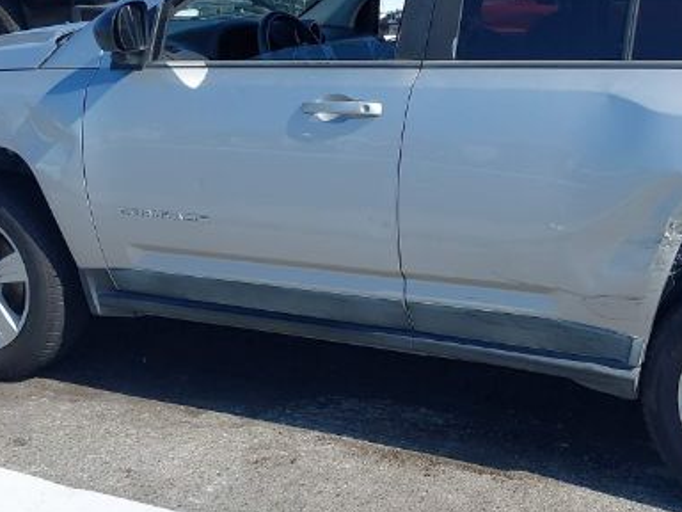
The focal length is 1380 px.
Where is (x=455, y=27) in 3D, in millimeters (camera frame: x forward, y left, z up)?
(4400, -368, 735)

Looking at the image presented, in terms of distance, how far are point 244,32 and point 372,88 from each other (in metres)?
0.95

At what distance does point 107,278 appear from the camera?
512cm

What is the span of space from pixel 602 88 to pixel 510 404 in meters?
1.52

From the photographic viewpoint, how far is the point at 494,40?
171 inches

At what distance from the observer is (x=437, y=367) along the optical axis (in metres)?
5.56

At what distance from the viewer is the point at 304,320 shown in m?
4.78

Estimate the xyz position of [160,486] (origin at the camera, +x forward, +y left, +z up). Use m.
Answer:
(4.49, 0.57, -0.73)

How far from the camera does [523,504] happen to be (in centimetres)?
431

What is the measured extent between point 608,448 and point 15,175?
8.03 feet

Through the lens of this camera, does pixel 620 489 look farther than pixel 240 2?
No

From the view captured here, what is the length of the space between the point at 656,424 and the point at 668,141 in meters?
0.88

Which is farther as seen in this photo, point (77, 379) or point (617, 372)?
point (77, 379)

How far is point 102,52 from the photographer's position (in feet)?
16.6

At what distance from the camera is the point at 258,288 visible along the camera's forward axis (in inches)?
190

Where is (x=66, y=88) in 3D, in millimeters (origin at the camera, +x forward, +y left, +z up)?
(5067, 989, 609)

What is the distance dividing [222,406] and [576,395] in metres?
1.34

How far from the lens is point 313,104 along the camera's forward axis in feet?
14.9

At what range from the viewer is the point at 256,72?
473cm

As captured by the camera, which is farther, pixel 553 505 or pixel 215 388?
pixel 215 388

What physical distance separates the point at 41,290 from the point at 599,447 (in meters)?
2.11
